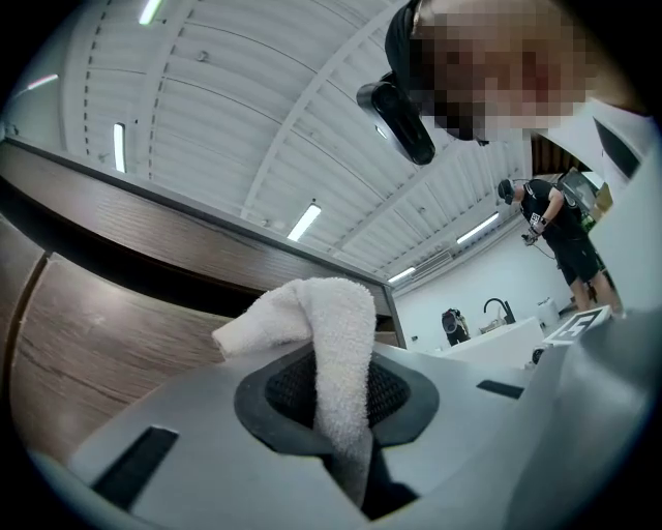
- distance camera to pixel (364,184) (cm): 232
- pixel (249,239) depth value (cm): 14
- pixel (404,240) depth (from camera) (cm): 357
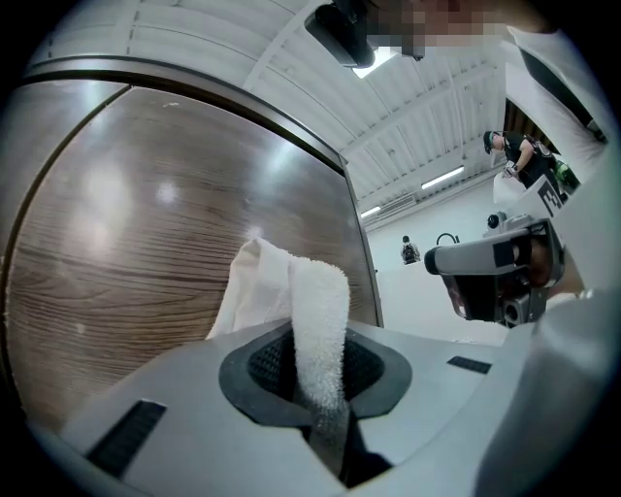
- distance camera to the cloth near (316,300) (cm): 7
- pixel (407,129) depth value (cm): 202
- pixel (204,324) depth (from camera) (cm): 8
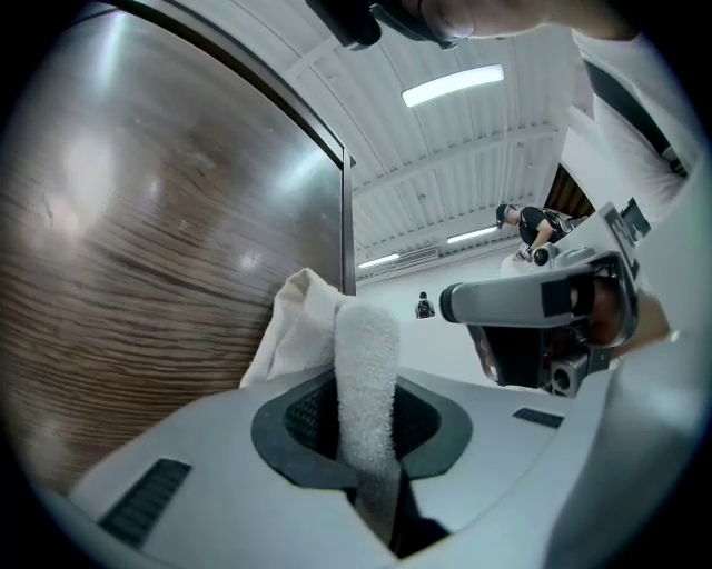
- distance camera to pixel (386,180) (cm): 245
- the cloth near (366,368) depth value (cm): 7
- pixel (366,190) depth (from camera) (cm): 263
